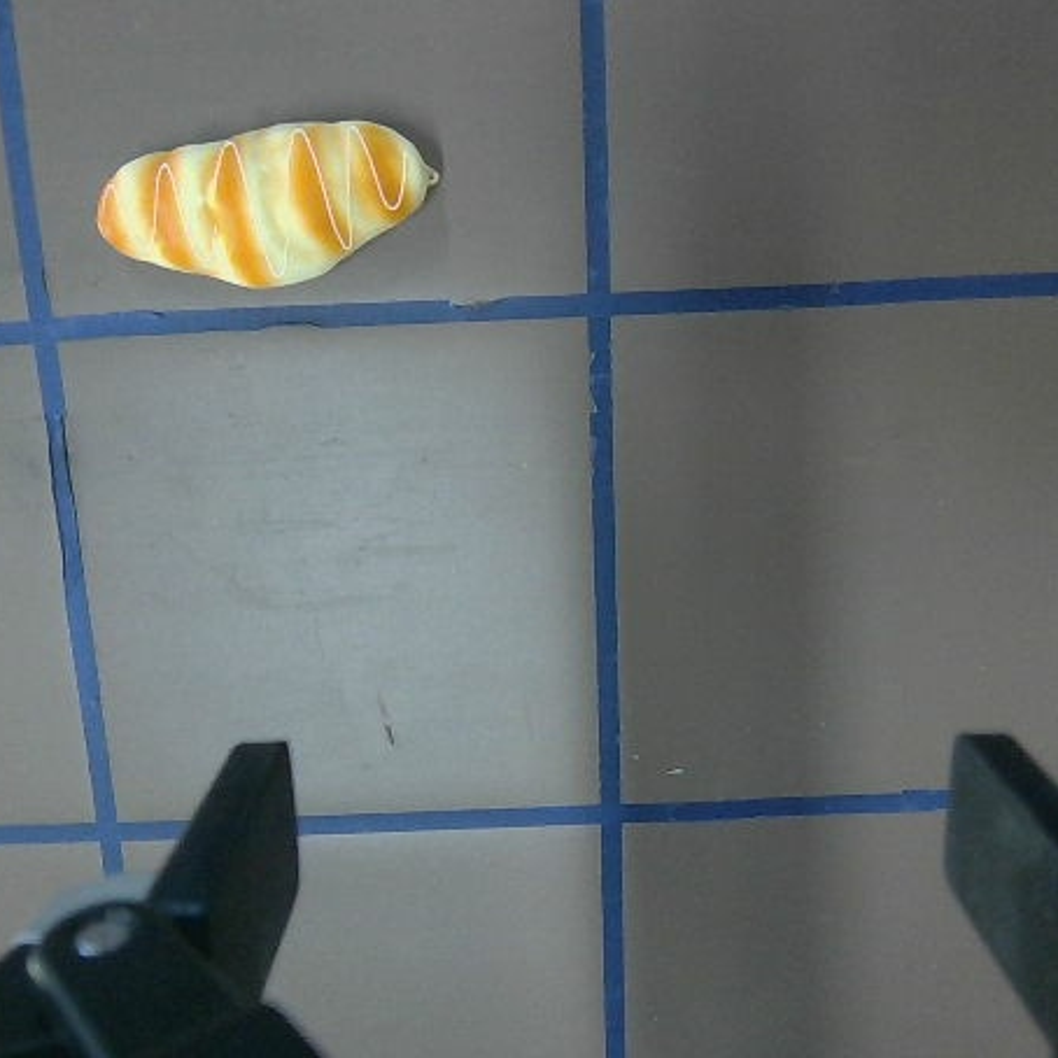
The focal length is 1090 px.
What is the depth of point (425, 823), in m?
0.52
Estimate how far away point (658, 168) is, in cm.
45.4
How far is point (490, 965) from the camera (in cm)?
54.1
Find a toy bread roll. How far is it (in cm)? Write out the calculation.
Pixel: (264, 199)
Endpoints: (110, 244), (435, 170)
Span in pixels = sqrt((435 - 110)^2 + (244 - 170)^2) = 333 px
Physical span: about 13.5 cm
Depth = focal length * physical span / span in pixels = 1090 * 13.5 / 333 = 44.2 cm
